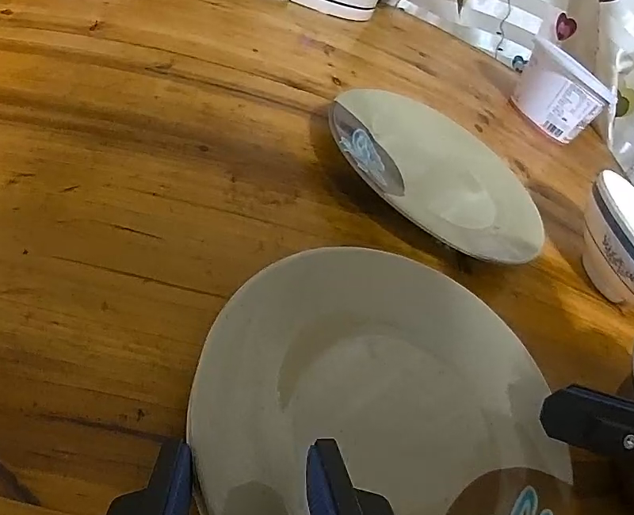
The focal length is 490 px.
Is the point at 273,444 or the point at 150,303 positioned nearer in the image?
the point at 273,444

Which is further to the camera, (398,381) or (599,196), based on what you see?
(599,196)

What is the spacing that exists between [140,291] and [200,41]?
0.742 ft

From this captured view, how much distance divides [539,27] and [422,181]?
0.603 meters

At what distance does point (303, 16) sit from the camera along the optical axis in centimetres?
43.4

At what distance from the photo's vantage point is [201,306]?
0.174 metres

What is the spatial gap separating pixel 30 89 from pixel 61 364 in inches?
6.59

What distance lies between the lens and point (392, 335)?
186mm

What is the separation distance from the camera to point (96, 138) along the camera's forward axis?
0.211m

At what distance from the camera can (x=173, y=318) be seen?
16.5 cm

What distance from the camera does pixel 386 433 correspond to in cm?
15.8

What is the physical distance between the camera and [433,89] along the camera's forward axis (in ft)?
1.407

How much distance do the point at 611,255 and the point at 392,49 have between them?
0.975ft

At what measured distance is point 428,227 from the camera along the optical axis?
0.755ft

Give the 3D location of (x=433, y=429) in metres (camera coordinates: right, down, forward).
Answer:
(0.044, 0.061, 0.167)

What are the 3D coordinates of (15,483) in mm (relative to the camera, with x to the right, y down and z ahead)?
(-84, 62, 107)

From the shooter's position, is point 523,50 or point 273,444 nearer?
point 273,444

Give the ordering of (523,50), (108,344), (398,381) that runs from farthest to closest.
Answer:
(523,50)
(398,381)
(108,344)

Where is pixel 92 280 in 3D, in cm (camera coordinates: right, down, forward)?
(-8.0, 0.7, 16.1)

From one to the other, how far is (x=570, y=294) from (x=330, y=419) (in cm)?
22.4

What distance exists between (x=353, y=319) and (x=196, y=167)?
0.105 meters

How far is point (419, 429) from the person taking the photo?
16.5cm

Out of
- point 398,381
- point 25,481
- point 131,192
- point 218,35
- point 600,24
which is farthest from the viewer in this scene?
point 600,24
